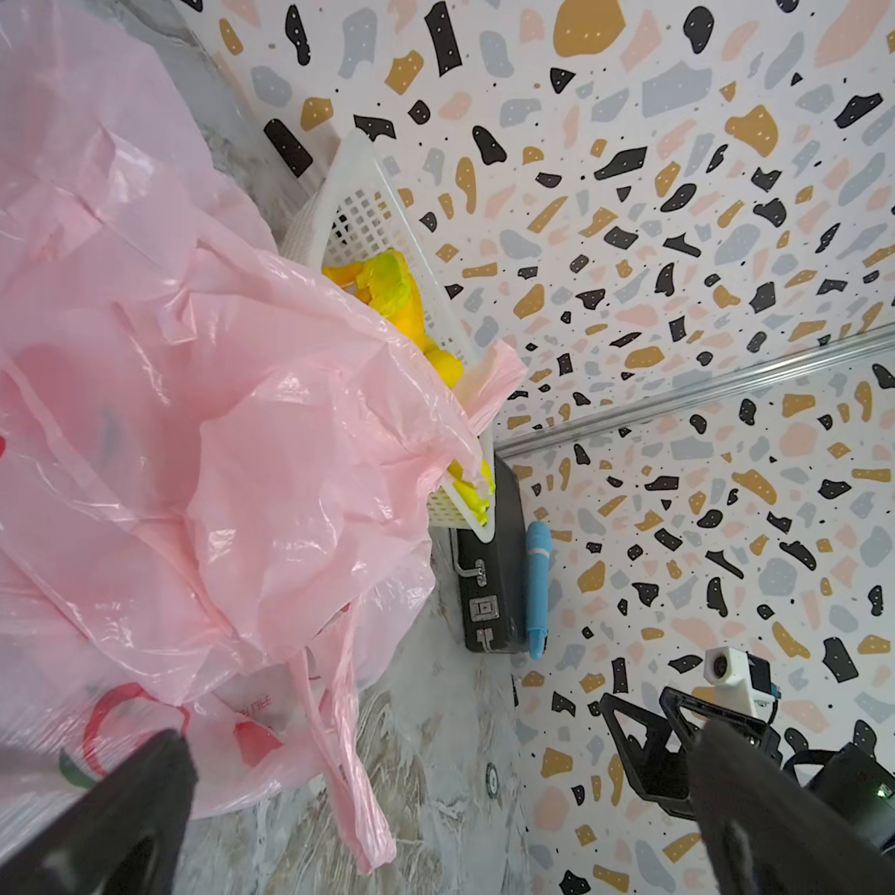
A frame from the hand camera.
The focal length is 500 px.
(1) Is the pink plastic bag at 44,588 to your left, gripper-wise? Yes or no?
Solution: Yes.
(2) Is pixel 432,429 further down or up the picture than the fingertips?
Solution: Up.
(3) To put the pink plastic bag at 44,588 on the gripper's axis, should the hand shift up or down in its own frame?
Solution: Down.
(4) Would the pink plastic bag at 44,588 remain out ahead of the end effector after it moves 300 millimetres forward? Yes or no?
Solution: No.
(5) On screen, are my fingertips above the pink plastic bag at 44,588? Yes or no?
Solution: No.
